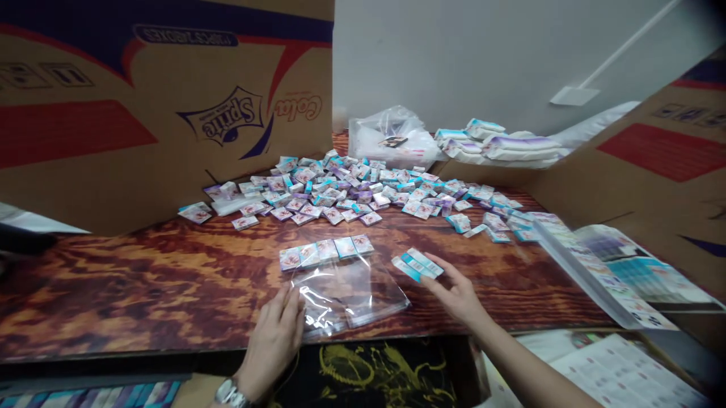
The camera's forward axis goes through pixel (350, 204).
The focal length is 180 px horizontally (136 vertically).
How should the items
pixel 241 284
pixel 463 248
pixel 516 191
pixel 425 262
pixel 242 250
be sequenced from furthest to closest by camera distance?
pixel 516 191, pixel 463 248, pixel 242 250, pixel 241 284, pixel 425 262

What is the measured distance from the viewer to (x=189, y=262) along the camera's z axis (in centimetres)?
42.3

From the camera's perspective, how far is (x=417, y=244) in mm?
495

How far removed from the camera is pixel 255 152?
0.494m

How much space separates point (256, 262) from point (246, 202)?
0.770ft

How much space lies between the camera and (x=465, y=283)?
0.946 ft

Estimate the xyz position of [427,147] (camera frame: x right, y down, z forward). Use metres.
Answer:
(0.269, -0.267, 0.625)

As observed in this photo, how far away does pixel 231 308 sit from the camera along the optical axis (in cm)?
35.5

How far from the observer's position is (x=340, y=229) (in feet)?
1.697

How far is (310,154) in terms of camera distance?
0.618m

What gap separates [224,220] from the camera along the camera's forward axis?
1.712ft

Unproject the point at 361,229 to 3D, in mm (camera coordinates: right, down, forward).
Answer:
(30, 97, 517)

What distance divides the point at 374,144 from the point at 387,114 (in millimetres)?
251

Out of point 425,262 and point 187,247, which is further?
point 187,247

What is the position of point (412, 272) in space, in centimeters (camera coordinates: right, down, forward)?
(10.6, 15.4, 30.6)

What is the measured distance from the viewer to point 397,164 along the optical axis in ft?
2.211

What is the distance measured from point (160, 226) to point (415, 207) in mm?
741

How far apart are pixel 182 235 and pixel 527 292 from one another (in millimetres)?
892

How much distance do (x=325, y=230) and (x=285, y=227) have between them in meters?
0.117

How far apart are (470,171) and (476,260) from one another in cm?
48.0

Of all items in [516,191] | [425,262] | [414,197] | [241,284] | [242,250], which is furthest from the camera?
[516,191]

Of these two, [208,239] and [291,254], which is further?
[208,239]

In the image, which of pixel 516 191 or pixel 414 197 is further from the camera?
pixel 516 191
